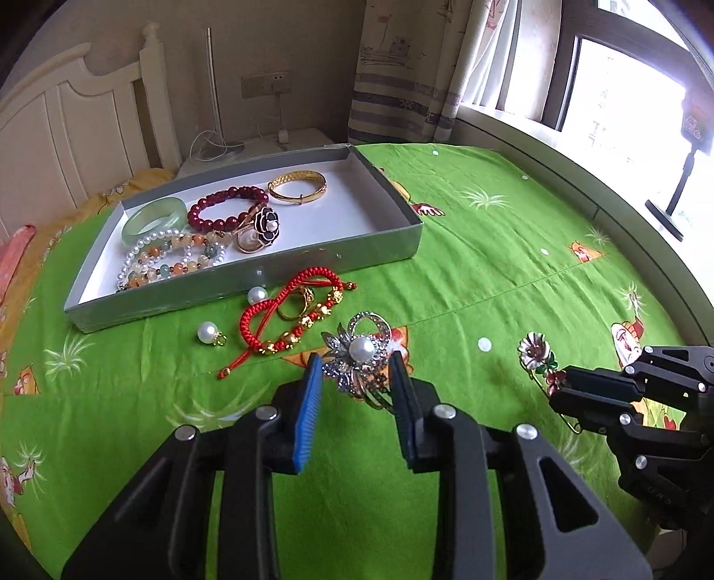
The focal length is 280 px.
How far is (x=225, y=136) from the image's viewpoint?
2.629ft

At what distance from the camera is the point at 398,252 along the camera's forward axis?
0.652 feet

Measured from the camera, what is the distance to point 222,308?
172mm

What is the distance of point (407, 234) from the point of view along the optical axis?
0.188m

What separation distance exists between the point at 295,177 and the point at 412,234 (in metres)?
0.168

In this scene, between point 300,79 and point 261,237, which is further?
point 300,79

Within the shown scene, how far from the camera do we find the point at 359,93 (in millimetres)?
645

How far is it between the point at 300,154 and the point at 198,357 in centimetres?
23.9

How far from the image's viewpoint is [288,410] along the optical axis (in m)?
0.083

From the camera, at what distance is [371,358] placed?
0.400ft

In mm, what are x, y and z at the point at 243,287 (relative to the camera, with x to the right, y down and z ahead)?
(-76, -4, 174)

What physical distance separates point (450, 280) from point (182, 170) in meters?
0.897

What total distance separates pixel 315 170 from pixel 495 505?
341 millimetres

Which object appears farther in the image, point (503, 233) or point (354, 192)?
point (354, 192)

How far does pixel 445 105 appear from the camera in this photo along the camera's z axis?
47.5 cm

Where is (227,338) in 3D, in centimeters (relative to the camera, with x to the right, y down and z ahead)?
(-8.0, 2.8, 15.8)

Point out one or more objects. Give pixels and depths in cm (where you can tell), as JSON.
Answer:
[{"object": "silver pearl brooch", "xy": [359, 357], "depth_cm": 12.2}, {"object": "red cord bracelet", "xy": [286, 312]}, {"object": "window sill", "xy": [580, 147]}, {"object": "grey tray", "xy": [312, 260], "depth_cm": 17.7}, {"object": "jade bangle", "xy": [154, 217]}]
